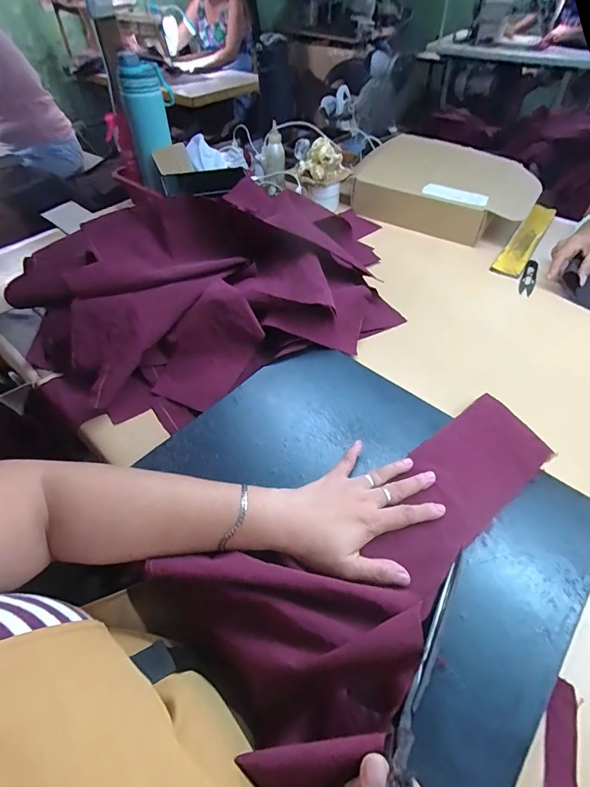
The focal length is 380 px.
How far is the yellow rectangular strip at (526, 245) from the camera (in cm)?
71.2
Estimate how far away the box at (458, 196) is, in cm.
76.1
